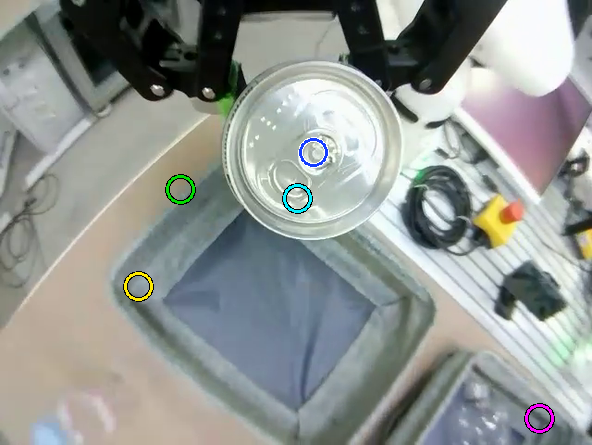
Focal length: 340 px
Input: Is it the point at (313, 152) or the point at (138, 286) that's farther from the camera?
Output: The point at (138, 286)
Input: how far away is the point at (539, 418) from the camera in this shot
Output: 34.9 centimeters
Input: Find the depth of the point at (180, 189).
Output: 40.7 centimeters
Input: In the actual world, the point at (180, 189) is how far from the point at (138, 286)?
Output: 13.3 centimeters
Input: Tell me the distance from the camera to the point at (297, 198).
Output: 11.1 centimeters
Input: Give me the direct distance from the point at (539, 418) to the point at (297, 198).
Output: 54.8 centimeters
